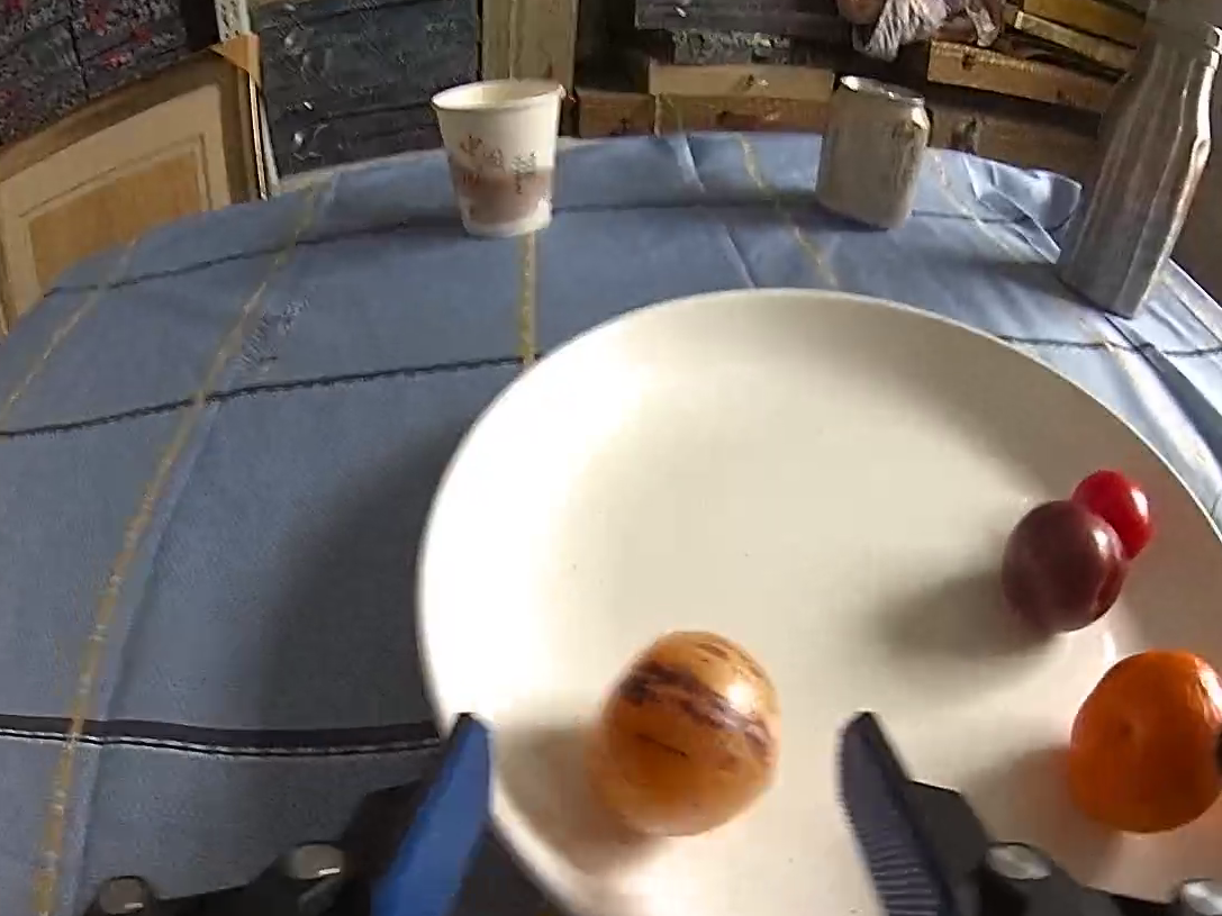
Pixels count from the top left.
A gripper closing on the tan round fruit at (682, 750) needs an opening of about four centimetres.
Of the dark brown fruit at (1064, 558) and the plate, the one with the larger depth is the plate.
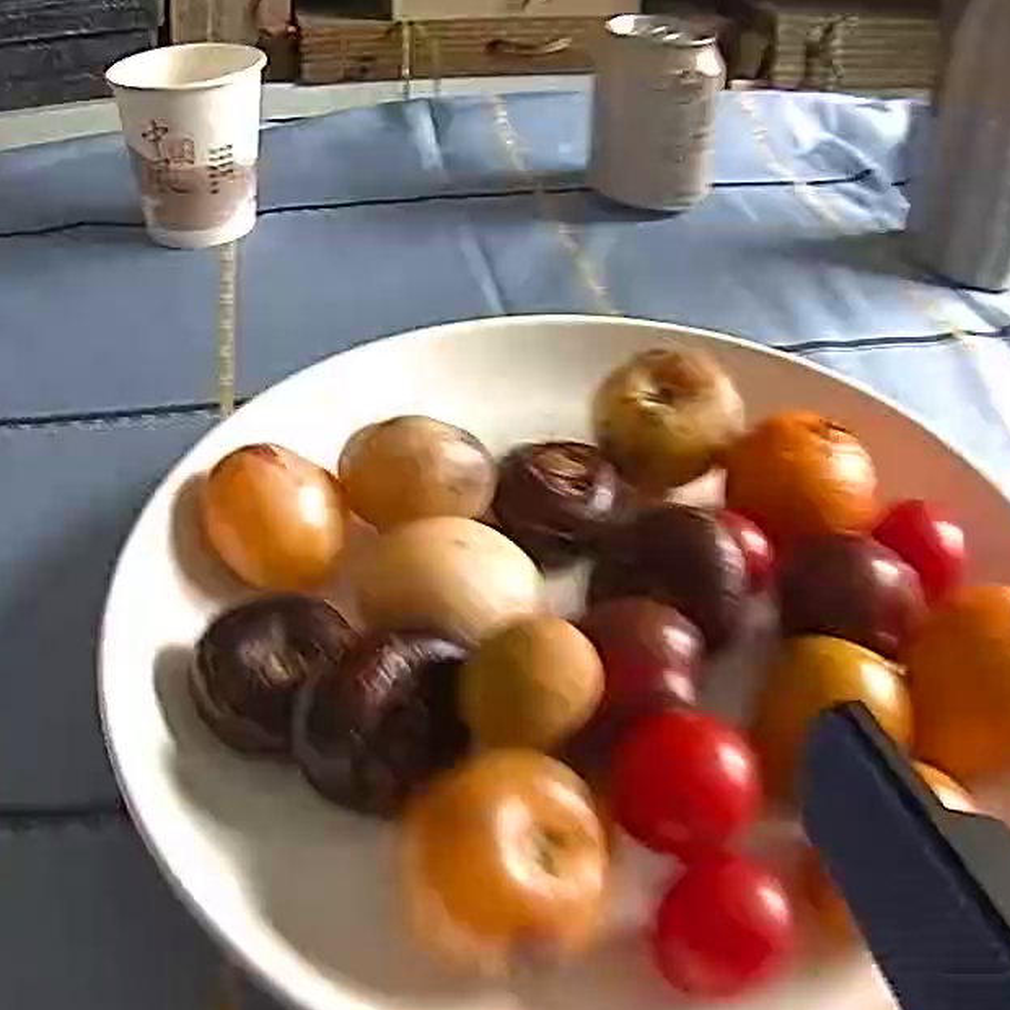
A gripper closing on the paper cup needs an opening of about six centimetres.
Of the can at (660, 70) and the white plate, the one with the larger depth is the can.
